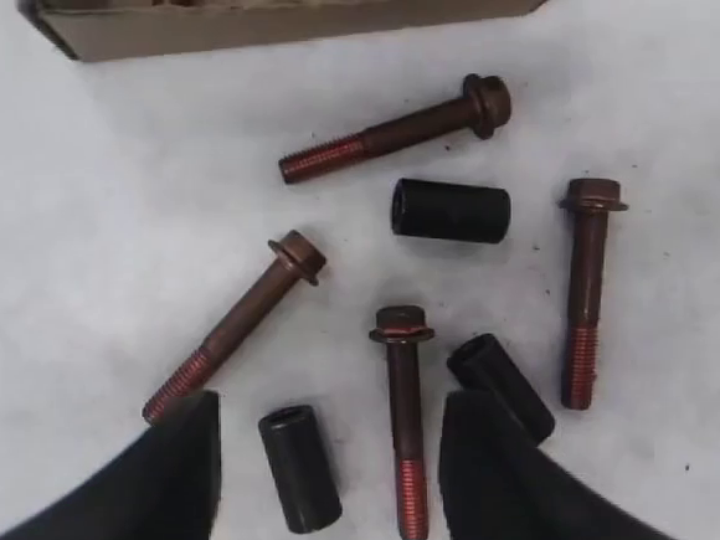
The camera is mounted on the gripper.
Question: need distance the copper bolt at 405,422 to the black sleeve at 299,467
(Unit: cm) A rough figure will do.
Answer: It's about 4cm.

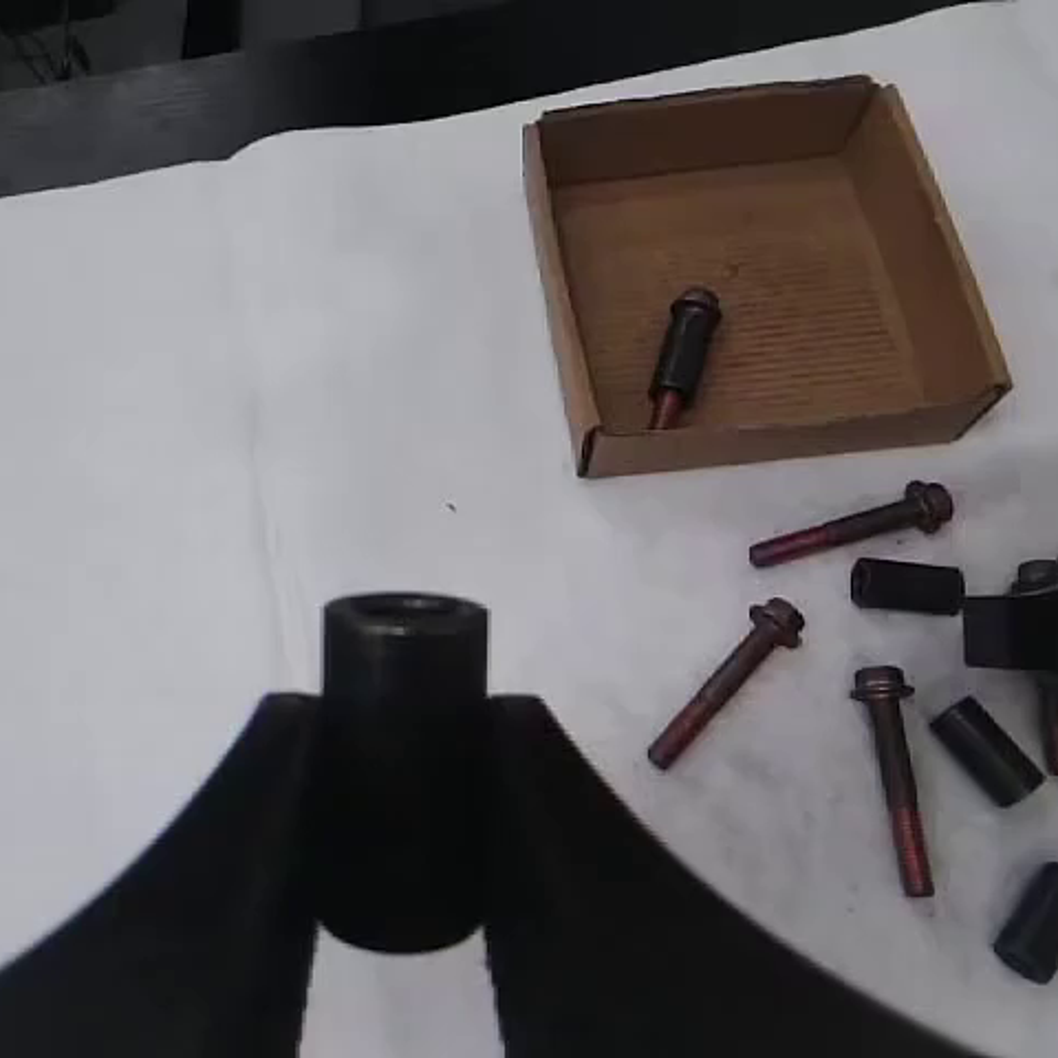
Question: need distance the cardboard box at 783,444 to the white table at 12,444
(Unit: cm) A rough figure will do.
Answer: It's about 30cm.

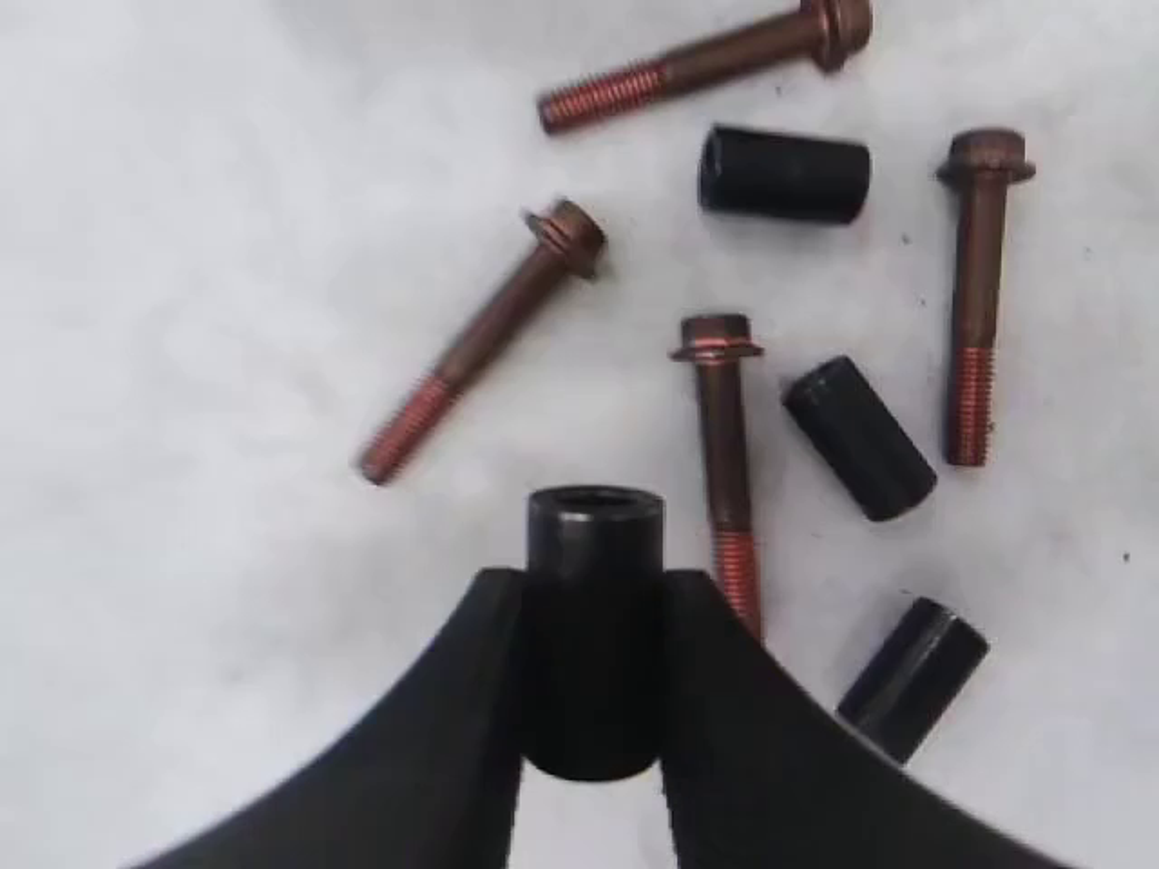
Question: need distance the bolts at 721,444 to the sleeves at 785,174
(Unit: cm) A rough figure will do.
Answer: It's about 6cm.

